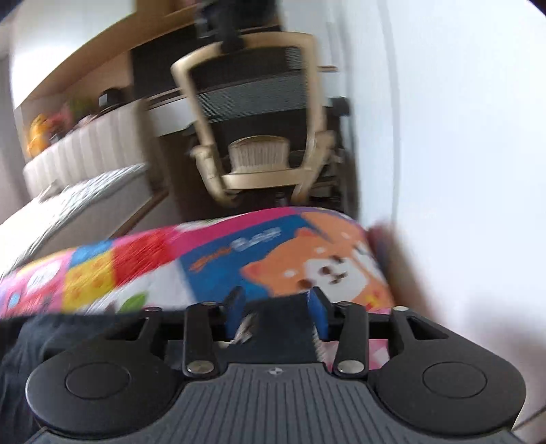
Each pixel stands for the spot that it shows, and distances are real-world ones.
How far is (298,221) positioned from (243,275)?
4.85 inches

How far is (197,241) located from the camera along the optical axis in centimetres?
32.5

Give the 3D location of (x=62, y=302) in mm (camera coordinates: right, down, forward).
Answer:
(-293, 97, 251)

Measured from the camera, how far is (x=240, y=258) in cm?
29.0

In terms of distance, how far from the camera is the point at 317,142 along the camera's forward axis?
0.752 metres

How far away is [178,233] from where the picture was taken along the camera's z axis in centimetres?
34.5

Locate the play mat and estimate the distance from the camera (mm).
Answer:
(212, 260), 293 mm

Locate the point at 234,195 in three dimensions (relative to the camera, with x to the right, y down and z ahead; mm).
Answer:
(-142, -125, 870)

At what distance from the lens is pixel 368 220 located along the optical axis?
0.672 meters

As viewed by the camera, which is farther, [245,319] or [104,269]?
[104,269]

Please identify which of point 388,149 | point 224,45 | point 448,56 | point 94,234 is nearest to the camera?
point 448,56

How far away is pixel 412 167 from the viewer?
29.9 cm

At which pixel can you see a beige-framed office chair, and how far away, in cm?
(256, 120), 78.6 cm

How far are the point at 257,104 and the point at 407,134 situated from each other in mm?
584

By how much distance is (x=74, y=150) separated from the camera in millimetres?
1124

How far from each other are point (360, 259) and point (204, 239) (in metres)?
0.201

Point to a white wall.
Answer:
[461, 137]

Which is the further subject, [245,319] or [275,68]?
[275,68]

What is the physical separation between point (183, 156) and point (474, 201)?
1437 millimetres

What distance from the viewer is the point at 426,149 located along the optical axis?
0.793 feet
